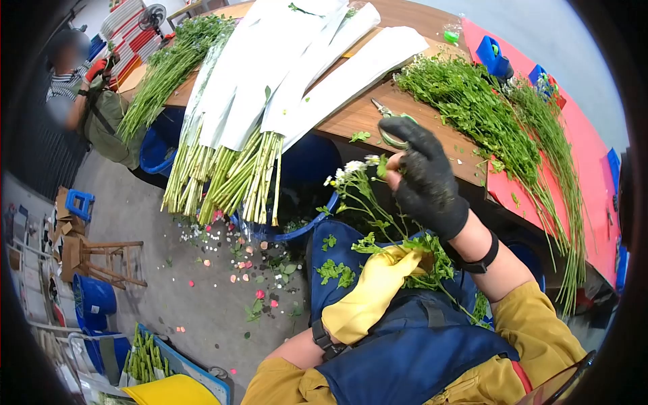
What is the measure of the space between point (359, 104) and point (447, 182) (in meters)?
0.351

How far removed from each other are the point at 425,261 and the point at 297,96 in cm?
43.0

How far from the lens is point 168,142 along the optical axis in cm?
108.4

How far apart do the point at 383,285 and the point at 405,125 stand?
0.218m

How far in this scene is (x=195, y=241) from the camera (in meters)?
1.216

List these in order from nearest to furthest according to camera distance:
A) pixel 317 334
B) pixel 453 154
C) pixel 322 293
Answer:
pixel 317 334 < pixel 453 154 < pixel 322 293

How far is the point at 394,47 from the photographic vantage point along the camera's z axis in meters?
0.470

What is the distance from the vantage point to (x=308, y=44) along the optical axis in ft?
1.375

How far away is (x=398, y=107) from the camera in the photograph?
449mm

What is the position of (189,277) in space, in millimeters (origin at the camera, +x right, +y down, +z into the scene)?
(-890, 529, 1143)

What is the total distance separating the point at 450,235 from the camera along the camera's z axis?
21.6cm

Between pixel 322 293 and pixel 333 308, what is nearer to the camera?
pixel 333 308

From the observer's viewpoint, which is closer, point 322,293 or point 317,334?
point 317,334

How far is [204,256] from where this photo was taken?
46.56 inches

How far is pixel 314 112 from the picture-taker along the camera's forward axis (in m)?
0.433

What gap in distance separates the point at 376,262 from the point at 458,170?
0.898 feet

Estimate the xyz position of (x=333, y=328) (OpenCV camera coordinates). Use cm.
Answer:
(2.2, 19.1, 26.7)

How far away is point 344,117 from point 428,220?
33.0 centimetres

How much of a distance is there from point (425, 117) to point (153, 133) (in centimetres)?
154.7

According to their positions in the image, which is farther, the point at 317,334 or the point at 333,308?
the point at 333,308

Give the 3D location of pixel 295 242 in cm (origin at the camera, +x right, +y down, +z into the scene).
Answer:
(-13.1, 22.9, 111.2)

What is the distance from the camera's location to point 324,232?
0.564 meters

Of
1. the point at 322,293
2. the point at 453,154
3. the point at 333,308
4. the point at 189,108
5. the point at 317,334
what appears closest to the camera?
the point at 317,334
